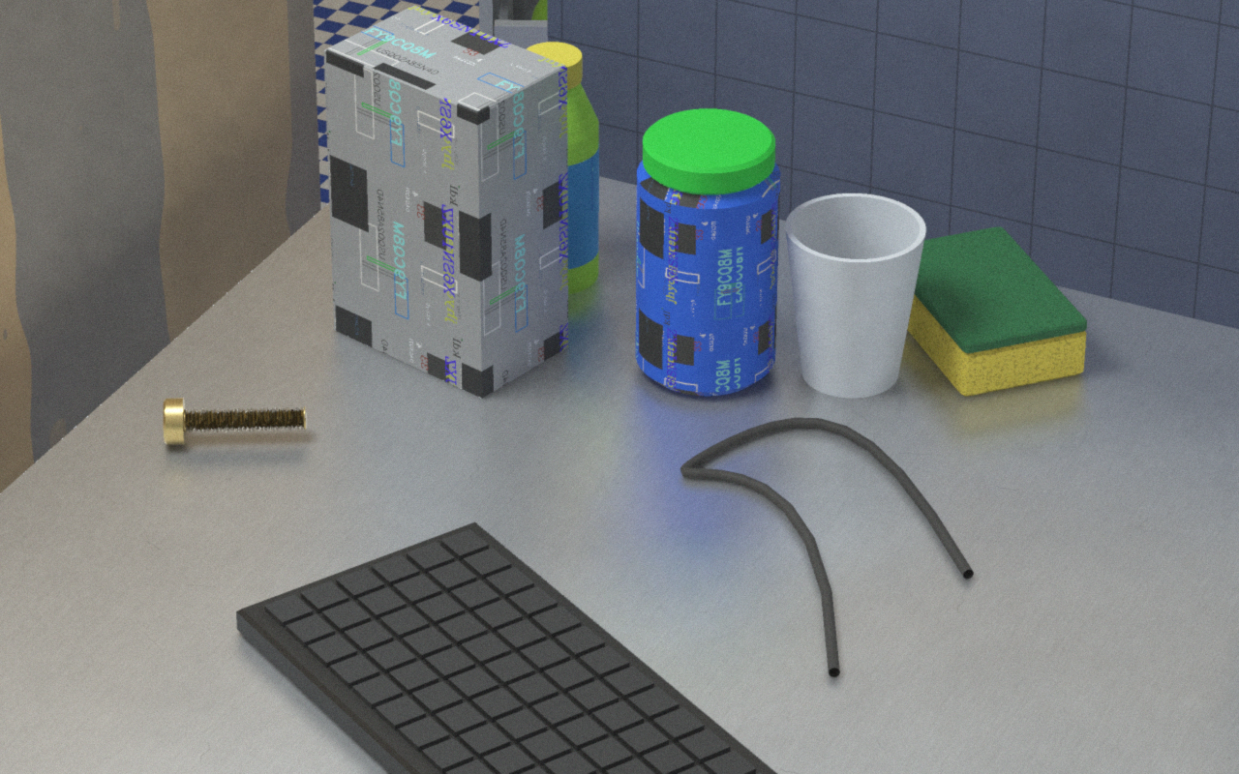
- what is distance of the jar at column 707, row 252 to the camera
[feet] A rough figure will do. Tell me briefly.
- Close to 7 feet.
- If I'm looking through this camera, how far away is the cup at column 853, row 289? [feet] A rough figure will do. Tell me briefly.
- Maybe 7 feet.
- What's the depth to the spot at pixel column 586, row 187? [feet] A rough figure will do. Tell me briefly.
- It's 7 feet away.
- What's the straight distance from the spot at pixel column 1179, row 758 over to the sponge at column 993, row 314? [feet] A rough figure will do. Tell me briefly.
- Around 1 foot.
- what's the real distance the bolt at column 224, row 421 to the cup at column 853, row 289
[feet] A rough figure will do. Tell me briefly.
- The distance is about 1 foot.
